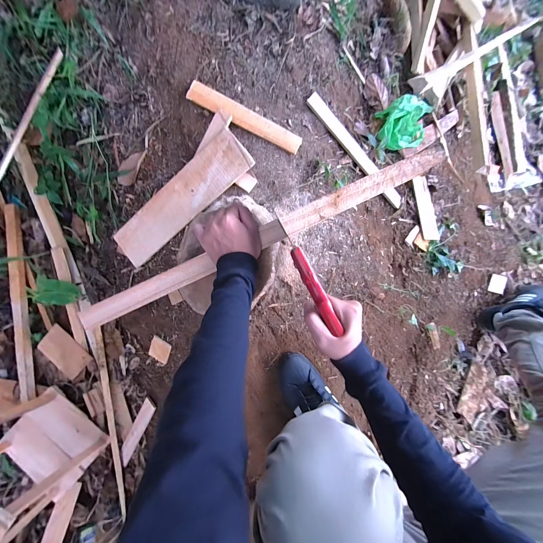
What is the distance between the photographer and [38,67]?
23.87 inches

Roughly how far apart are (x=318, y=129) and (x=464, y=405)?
0.865 metres

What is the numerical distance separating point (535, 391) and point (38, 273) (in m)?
1.342

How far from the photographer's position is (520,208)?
983 mm

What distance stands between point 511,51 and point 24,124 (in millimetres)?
1759

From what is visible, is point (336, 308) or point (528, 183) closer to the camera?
point (336, 308)

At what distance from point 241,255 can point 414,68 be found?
0.871 meters

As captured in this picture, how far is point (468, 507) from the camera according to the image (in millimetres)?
284

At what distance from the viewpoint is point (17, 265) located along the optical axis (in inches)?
31.65

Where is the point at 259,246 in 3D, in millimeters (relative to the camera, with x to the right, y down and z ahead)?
(-20, -44, 431)

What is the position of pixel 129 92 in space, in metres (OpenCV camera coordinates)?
(-0.345, -0.434, 0.610)

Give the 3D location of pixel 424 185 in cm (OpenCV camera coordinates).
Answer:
(48.2, -27.2, 79.7)

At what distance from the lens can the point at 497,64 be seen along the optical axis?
99.7cm

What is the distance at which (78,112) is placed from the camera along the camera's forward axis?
621mm

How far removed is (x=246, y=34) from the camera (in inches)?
23.92

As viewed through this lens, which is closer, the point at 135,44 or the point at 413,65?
the point at 135,44

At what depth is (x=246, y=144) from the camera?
2.006 ft

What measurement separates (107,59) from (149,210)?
1.174 feet

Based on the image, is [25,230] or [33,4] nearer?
[33,4]

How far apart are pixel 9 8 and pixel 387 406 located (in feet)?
3.583

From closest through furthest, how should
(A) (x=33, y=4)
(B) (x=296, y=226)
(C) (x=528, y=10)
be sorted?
(B) (x=296, y=226) < (A) (x=33, y=4) < (C) (x=528, y=10)

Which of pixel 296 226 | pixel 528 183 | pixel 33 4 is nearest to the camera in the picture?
pixel 296 226

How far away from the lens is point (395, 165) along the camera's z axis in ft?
1.426
